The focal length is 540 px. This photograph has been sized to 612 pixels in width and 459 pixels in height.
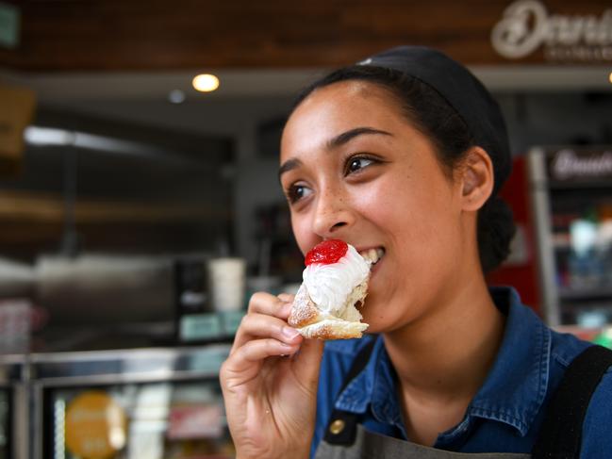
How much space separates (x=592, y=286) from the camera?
4.56 metres

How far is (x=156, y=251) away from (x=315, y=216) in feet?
14.5

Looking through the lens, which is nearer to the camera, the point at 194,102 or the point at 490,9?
the point at 490,9

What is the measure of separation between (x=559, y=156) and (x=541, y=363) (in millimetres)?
3924

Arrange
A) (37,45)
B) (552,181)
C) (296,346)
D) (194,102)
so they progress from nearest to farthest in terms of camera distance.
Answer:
1. (296,346)
2. (37,45)
3. (552,181)
4. (194,102)

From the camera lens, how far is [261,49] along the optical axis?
3.29 metres

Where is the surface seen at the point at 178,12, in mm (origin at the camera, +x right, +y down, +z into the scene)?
(-763, -1300, 3266)

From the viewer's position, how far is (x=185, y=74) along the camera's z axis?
3266 millimetres

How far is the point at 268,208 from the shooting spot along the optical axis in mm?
6121

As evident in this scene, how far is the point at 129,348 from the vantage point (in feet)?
7.68

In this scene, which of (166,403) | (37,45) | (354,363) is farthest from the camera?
(37,45)

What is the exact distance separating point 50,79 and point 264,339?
273 cm

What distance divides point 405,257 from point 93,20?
2.88 metres

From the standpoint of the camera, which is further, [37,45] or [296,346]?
[37,45]

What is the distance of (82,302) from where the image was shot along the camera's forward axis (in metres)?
4.89

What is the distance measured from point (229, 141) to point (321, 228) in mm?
4999

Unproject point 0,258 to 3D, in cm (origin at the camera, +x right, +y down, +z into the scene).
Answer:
(-254, 24, 453)

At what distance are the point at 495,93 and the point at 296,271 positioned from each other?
2.63 meters

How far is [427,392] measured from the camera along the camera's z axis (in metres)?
1.31

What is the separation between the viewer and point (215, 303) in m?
2.51

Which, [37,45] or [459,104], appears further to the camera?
[37,45]

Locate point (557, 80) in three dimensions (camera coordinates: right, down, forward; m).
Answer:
(1.68, -0.99, 3.63)

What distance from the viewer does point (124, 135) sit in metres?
5.17
